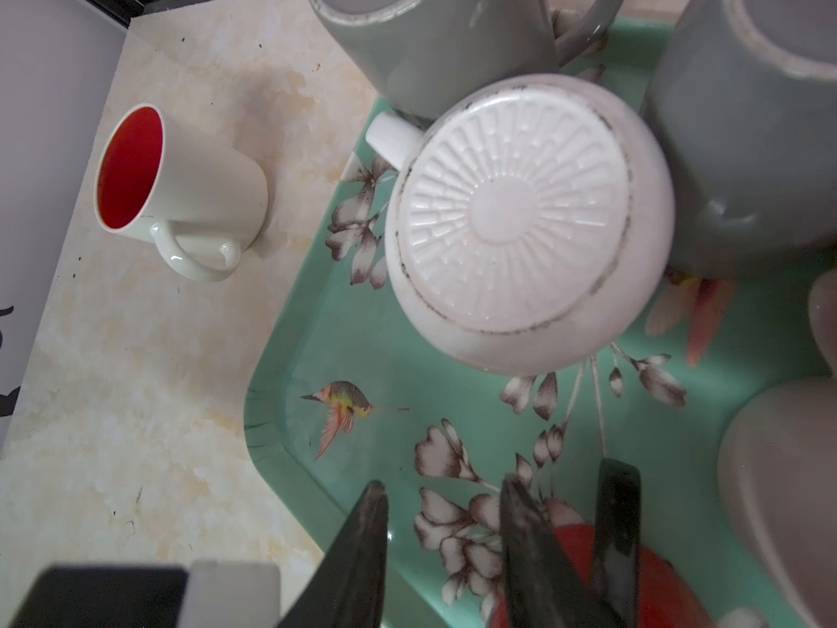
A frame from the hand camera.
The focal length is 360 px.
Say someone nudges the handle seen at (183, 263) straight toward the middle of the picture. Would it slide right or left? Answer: right
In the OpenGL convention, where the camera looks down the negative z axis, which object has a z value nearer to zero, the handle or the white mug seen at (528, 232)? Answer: the white mug
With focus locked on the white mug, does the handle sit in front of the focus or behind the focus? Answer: behind the focus
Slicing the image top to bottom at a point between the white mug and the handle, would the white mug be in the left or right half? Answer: right
